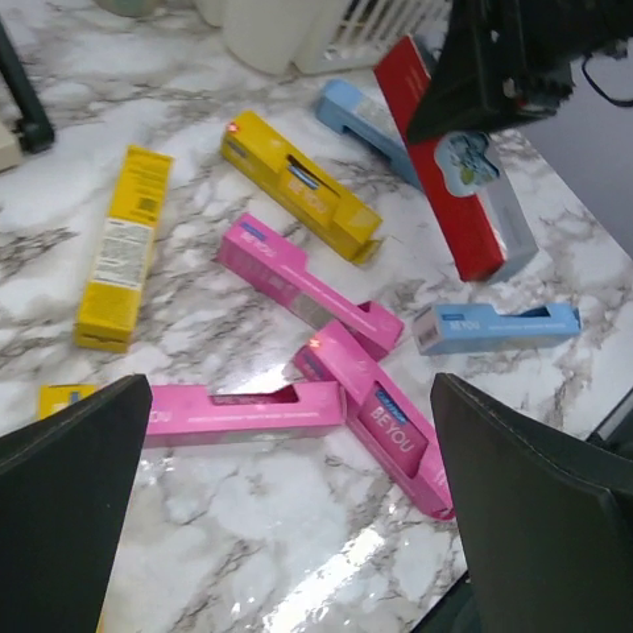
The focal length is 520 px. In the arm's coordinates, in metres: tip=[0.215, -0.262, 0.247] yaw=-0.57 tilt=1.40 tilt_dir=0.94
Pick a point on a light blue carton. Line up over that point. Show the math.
Light blue carton: at (446, 329)
Going straight down, the gripper lands at: (177, 514)
Error right in the image ≈ 0.196 m
Error up in the image ≈ 0.150 m
Image right, in the arm's axes = (cos(yaw), sin(yaw)) = (cos(-0.57), sin(-0.57)) = (0.842, -0.540)
Image up, in the arm's axes = (-sin(yaw), cos(yaw)) = (0.540, 0.842)
Move = error right × image right + error up × image up = 0.196 × (0.842, -0.540) + 0.150 × (0.540, 0.842) = (0.246, 0.020) m
Target = tip + move = (0.215, -0.262) + (0.246, 0.020) = (0.461, -0.242) m
Distance to move = √(0.246² + 0.020²) = 0.247 m
Lined up before moving (within 0.02 m)? 0.247 ≥ 0.02, so no
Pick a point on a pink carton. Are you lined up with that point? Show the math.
Pink carton: at (256, 253)
Going straight down, the gripper lands at: (177, 514)
Error right in the image ≈ 0.031 m
Error up in the image ≈ 0.186 m
Image right, in the arm's axes = (cos(yaw), sin(yaw)) = (cos(-0.57), sin(-0.57)) = (0.842, -0.540)
Image up, in the arm's axes = (-sin(yaw), cos(yaw)) = (0.540, 0.842)
Move = error right × image right + error up × image up = 0.031 × (0.842, -0.540) + 0.186 × (0.540, 0.842) = (0.127, 0.140) m
Target = tip + move = (0.215, -0.262) + (0.127, 0.140) = (0.342, -0.122) m
Distance to move = √(0.127² + 0.140²) = 0.189 m
Lined up (within 0.02 m)? 0.189 ≥ 0.02, so no
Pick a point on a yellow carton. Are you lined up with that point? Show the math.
Yellow carton: at (321, 203)
Going straight down, the gripper lands at: (177, 514)
Error right in the image ≈ 0.089 m
Error up in the image ≈ 0.264 m
Image right, in the arm's axes = (cos(yaw), sin(yaw)) = (cos(-0.57), sin(-0.57)) = (0.842, -0.540)
Image up, in the arm's axes = (-sin(yaw), cos(yaw)) = (0.540, 0.842)
Move = error right × image right + error up × image up = 0.089 × (0.842, -0.540) + 0.264 × (0.540, 0.842) = (0.217, 0.174) m
Target = tip + move = (0.215, -0.262) + (0.217, 0.174) = (0.432, -0.088) m
Distance to move = √(0.217² + 0.174²) = 0.278 m
Lined up (within 0.02 m)? 0.278 ≥ 0.02, so no
